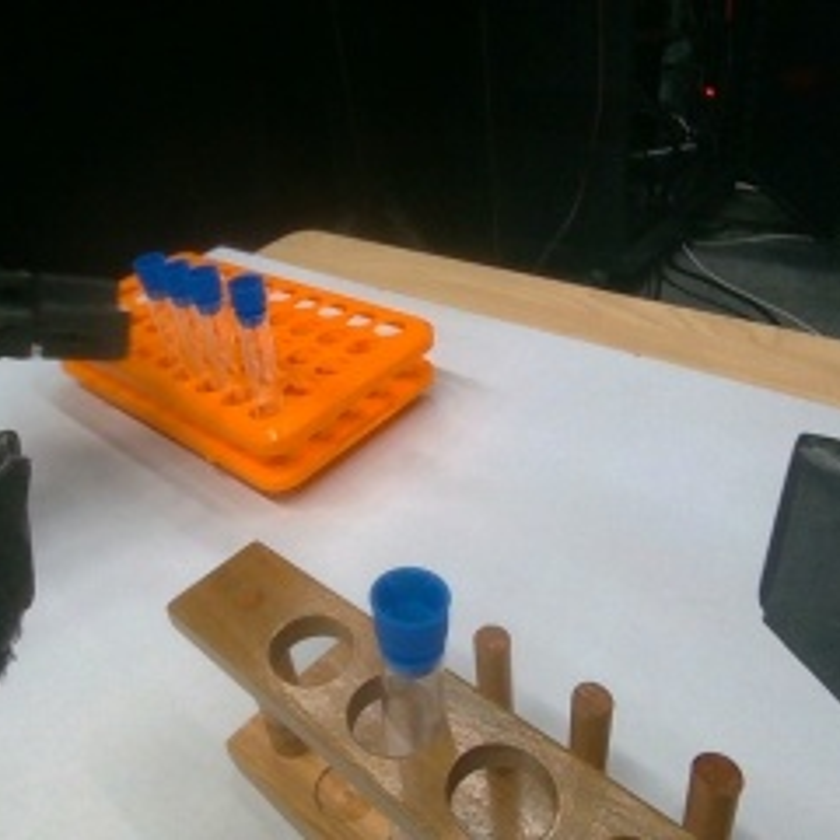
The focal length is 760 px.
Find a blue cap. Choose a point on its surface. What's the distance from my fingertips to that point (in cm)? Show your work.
Where the fingertips would meet: pixel (377, 477), depth ≈ 11.2 cm
Blue cap: pixel (407, 593), depth ≈ 16.0 cm
Forward = object depth − fingertip depth = 16.0 − 11.2 = 4.8 cm
Right of the fingertips ≈ 1.0 cm
Down from the fingertips ≈ 2.8 cm
Total distance = √(forward² + right² + down²) = √(4.8² + 1.0² + 2.8²) = 5.6 cm
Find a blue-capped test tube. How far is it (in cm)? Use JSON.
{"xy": [250, 288], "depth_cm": 32.6}
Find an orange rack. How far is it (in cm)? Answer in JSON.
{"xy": [351, 344], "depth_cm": 40.7}
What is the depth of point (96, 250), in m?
1.241
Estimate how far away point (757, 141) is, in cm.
180.1
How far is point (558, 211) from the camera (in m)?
1.556
